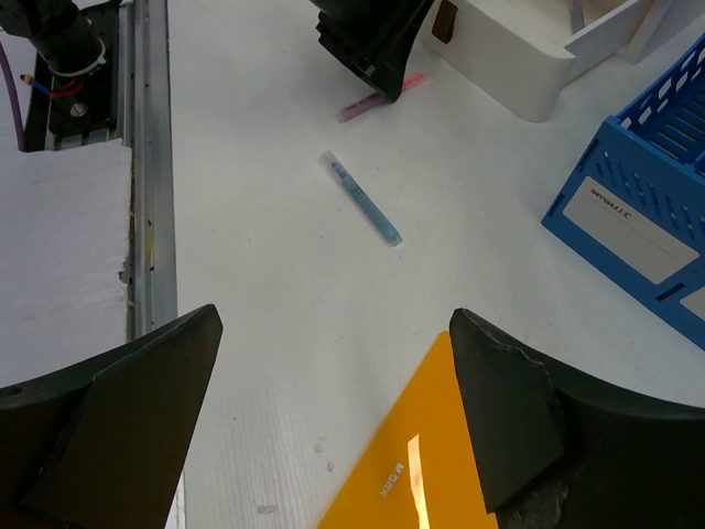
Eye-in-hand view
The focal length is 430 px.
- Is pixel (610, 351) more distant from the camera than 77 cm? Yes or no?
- No.
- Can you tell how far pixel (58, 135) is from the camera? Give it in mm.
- 468 mm.
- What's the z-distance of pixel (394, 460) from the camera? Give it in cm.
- 30.5 cm.
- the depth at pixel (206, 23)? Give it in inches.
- 20.9 in.
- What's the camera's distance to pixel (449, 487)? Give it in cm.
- 29.6 cm.
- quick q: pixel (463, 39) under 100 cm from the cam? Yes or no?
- Yes.
